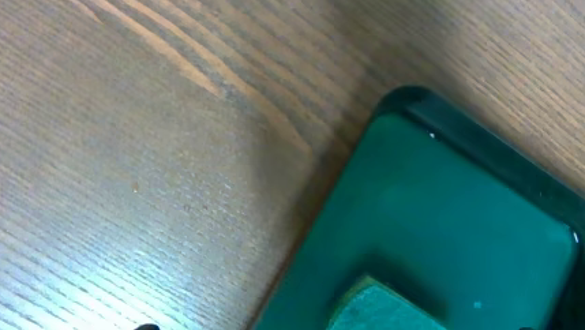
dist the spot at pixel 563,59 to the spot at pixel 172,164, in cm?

About 27.5 cm, straight-line.

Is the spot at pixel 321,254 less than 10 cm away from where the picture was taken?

no

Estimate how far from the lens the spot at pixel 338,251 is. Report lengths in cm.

26.1 cm, roughly.

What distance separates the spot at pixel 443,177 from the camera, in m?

I'd estimate 0.275 m.

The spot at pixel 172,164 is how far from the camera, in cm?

Its depth is about 25.6 cm.

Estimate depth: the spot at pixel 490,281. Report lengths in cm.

The camera is 27.3 cm from the spot at pixel 490,281.

